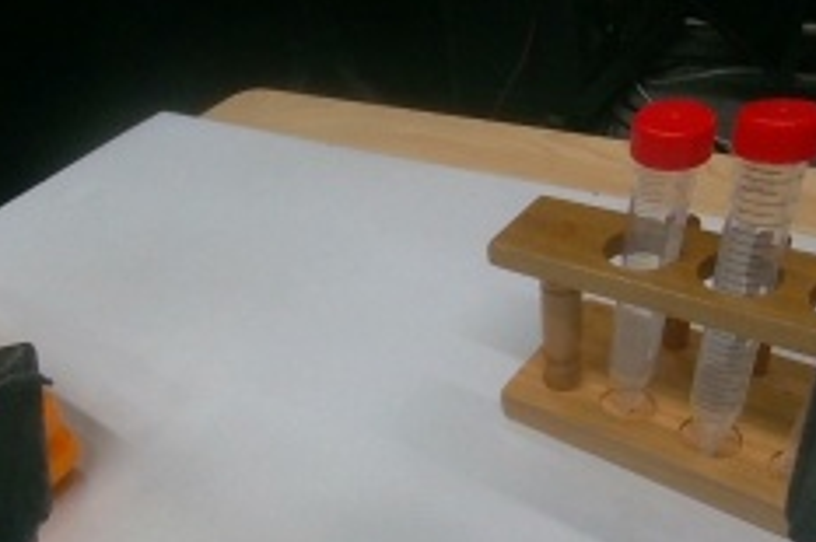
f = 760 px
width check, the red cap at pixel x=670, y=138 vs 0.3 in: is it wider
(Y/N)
Y
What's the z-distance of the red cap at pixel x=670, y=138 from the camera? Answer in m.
0.197 m
